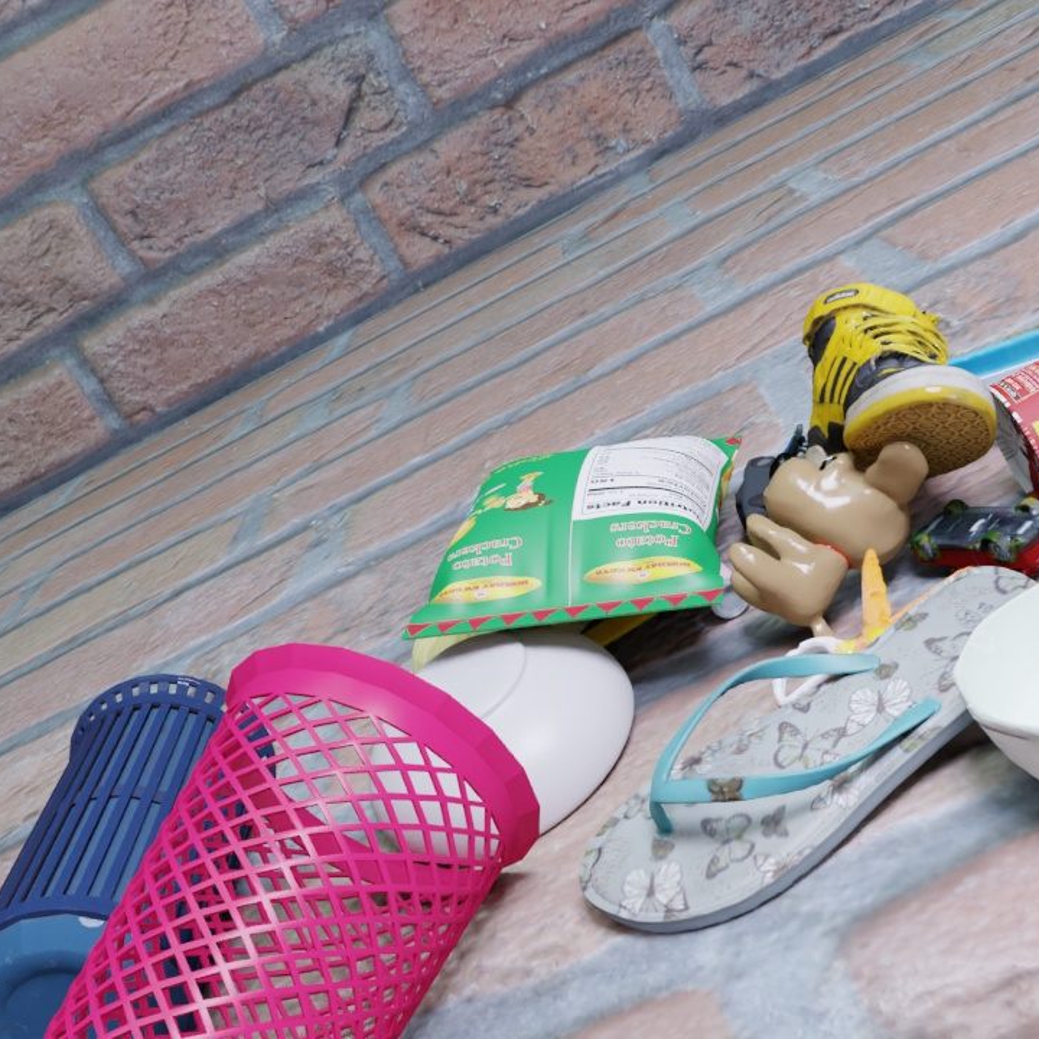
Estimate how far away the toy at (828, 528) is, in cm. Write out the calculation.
Opposite edges: (903, 442), (795, 625)
Actual size parallel to the image plane ≈ 12.5 cm
Size in pixels = √((903 − 795)² + (625 − 442)²) = 212 px
Focal length ≈ 1320 px
Depth = focal length × actual size ÷ size in pixels = 1320 × 12.5 ÷ 212 = 77.8 cm
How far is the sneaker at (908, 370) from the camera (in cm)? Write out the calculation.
Opposite edges: (810, 416), (997, 416)
Actual size parallel to the image plane ≈ 11.4 cm
Size in pixels = 997 − 810 = 187 px
Depth = focal length × actual size ÷ size in pixels = 1320 × 11.4 ÷ 187 = 80.5 cm
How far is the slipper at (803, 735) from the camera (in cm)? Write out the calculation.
Opposite edges: (621, 923), (1007, 568)
Actual size parallel to the image plane ≈ 25.1 cm
Size in pixels = √((1007 − 621)² + (923 − 568)²) = 524 px
Depth = focal length × actual size ÷ size in pixels = 1320 × 25.1 ÷ 524 = 63.2 cm
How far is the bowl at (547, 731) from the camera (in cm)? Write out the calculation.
Opposite edges: (454, 646), (579, 806)
Actual size parallel to the image plane ≈ 12.4 cm
Size in pixels = √((579 − 454)² + (806 − 646)²) = 203 px
Depth = focal length × actual size ÷ size in pixels = 1320 × 12.4 ÷ 203 = 80.6 cm
